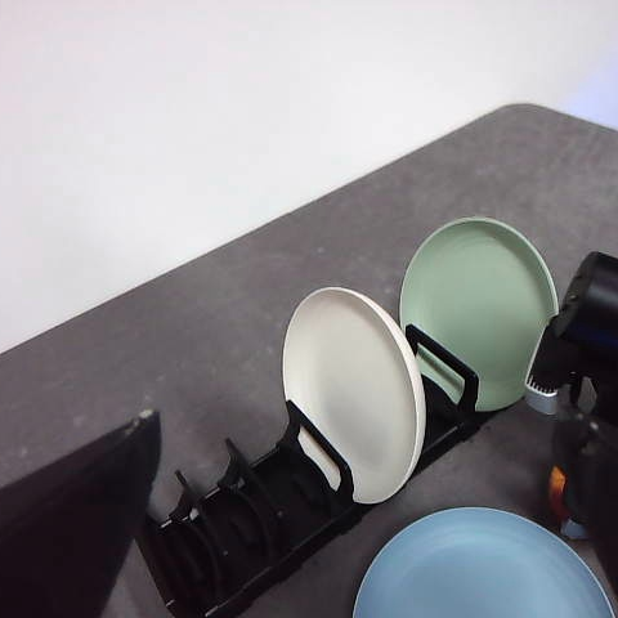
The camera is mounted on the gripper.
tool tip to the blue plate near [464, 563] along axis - 28.3 centimetres
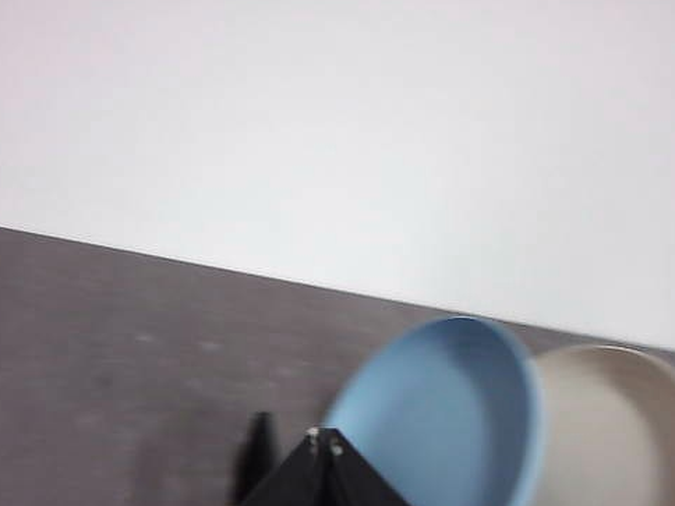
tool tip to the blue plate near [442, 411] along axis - 27.9 centimetres
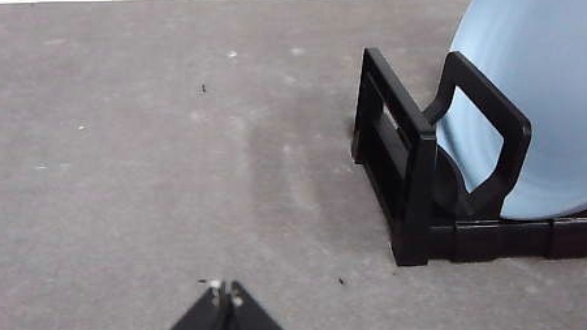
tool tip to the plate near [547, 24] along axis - 25.7 centimetres
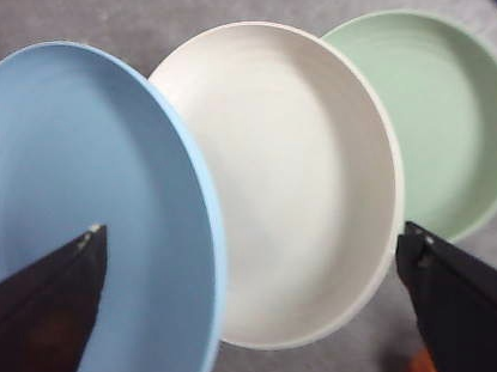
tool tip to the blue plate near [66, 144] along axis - 15.6 centimetres
